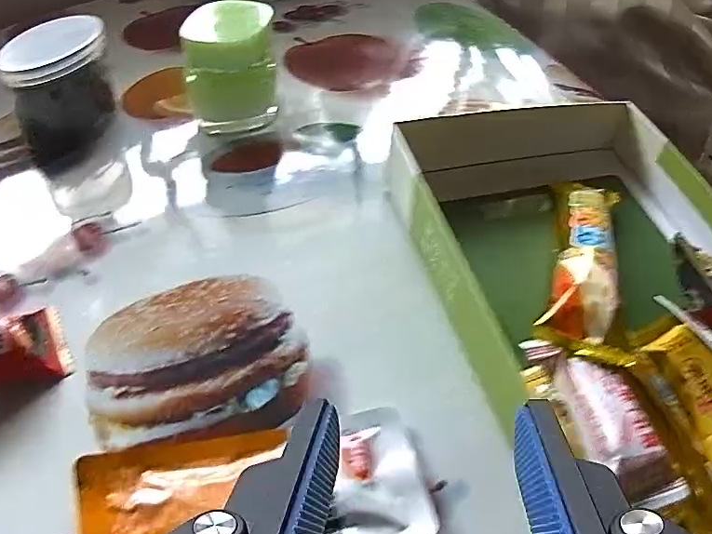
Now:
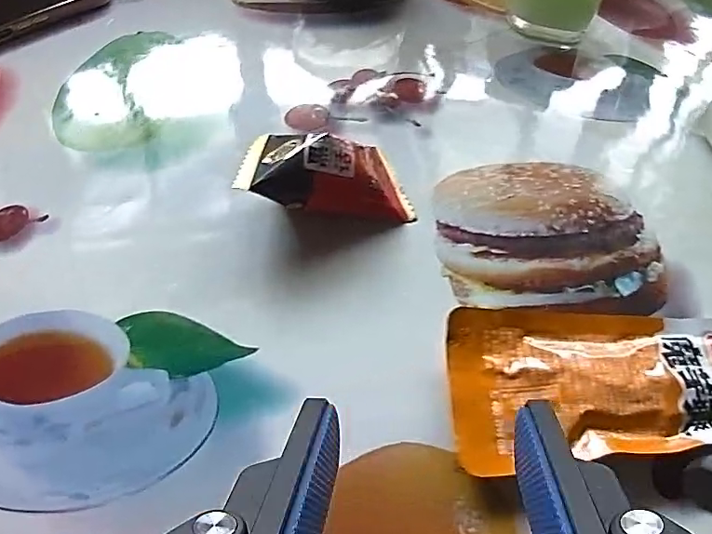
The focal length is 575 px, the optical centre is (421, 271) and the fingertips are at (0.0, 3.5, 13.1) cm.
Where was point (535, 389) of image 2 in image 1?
[149, 520]
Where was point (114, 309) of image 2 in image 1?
out of view
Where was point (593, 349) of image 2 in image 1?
[203, 475]
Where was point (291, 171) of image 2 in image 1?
out of view
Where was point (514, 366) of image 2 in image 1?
[131, 501]
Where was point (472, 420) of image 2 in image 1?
out of view
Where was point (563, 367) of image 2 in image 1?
[171, 498]
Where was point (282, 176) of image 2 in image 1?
out of view
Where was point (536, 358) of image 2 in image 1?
[151, 492]
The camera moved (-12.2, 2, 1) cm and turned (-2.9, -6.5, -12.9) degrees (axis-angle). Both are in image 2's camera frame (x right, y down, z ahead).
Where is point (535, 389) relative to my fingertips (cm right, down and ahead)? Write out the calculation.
In image 1: (149, 520)
Lens distortion: too large to triangulate
Depth: about 16.8 cm
Right of the camera = (x - centre x) * depth / focal length = (535 - 421) * 16.8 / 575 = 3.3 cm
Down from the camera = (y - centre y) * depth / focal length = (389 - 271) * 16.8 / 575 = 3.4 cm
From the fingertips = (right, down, depth) - fingertips = (3.3, 3.4, 16.8) - (0.0, 3.5, 13.1) = (3.3, -0.1, 3.7) cm
Would closing now pinch that exact spot? no
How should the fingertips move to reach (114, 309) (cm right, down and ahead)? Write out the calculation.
In image 1: out of view, so can't triangulate
Depth: about 16.6 cm
Right of the camera: about -9.9 cm
Down from the camera: about 1.2 cm
From the fingertips = (right, down, depth) - fingertips = (-9.9, 1.2, 16.6) - (0.0, 3.5, 13.1) = (-9.9, -2.3, 3.5) cm
Would closing now pinch that exact spot? no
